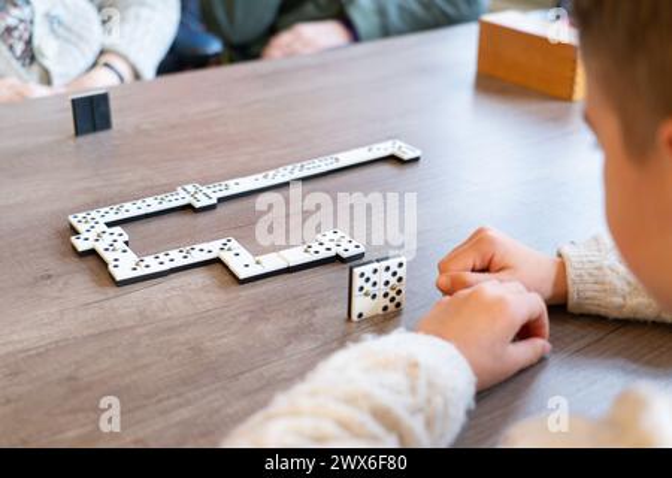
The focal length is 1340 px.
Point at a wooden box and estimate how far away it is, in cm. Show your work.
Pixel: (532, 54)
Opposite edges: (481, 29), (584, 81)
Apparent span = sqrt((584 - 481)^2 + (81 - 29)^2) = 115 px
True span: about 12.8 cm
Distance from the camera = focal length * true span / apparent span = 1340 * 12.8 / 115 = 149.1 cm
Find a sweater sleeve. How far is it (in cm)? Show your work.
Pixel: (372, 398)
Opposite edges: (226, 439), (474, 377)
Apparent span = sqrt((474 - 226)^2 + (439 - 377)^2) = 256 px
True span: about 16.4 cm
Distance from the camera = focal length * true span / apparent span = 1340 * 16.4 / 256 = 85.8 cm
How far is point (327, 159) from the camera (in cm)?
124.2
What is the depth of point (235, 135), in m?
1.32
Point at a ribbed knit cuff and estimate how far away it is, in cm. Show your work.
Pixel: (586, 277)
Opposite edges: (584, 244), (589, 312)
Apparent span = sqrt((589 - 584)^2 + (312 - 244)^2) = 68 px
True span: about 5.2 cm
Distance from the camera = focal length * true span / apparent span = 1340 * 5.2 / 68 = 102.5 cm
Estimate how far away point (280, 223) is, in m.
1.13
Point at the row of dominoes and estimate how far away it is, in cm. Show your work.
Pixel: (236, 185)
Opposite edges: (72, 224), (418, 150)
Apparent span = sqrt((418 - 72)^2 + (224 - 150)^2) = 354 px
True span: about 30.6 cm
Distance from the camera = focal length * true span / apparent span = 1340 * 30.6 / 354 = 115.8 cm
